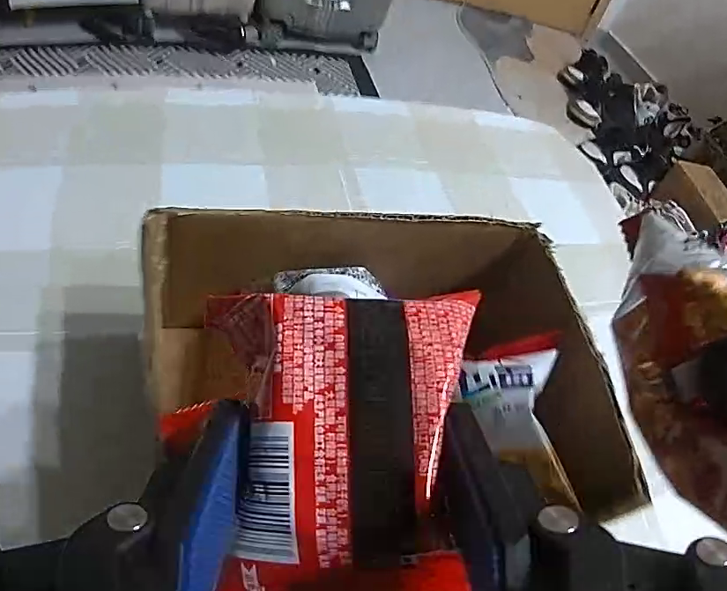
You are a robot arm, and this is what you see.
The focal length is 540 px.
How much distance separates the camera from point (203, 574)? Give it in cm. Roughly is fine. 7
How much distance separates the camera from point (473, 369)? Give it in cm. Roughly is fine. 25
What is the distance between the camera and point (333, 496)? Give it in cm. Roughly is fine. 10
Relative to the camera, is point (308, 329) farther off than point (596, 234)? no
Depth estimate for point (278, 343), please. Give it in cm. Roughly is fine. 11
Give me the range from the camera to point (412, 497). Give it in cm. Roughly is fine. 10
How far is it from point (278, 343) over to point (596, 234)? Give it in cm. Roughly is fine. 45
